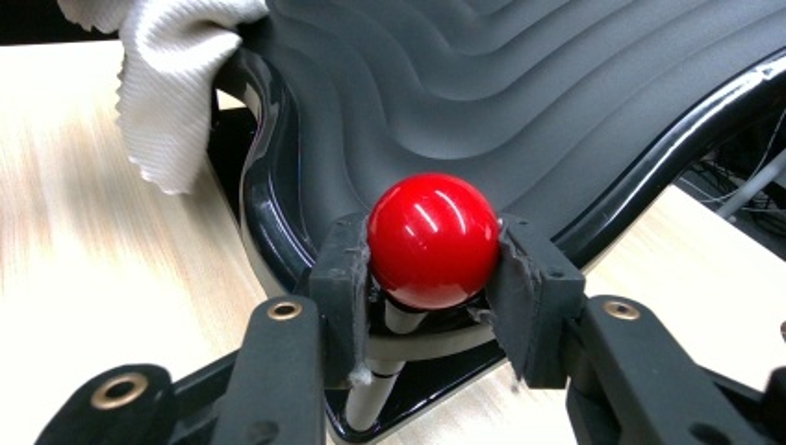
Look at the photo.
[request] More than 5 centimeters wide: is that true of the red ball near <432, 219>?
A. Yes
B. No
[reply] B. No
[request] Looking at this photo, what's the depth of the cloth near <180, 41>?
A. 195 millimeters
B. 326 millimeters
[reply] A. 195 millimeters
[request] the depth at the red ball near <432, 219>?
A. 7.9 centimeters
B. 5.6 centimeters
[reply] A. 7.9 centimeters
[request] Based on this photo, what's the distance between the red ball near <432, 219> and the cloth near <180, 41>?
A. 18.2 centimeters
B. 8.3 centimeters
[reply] A. 18.2 centimeters
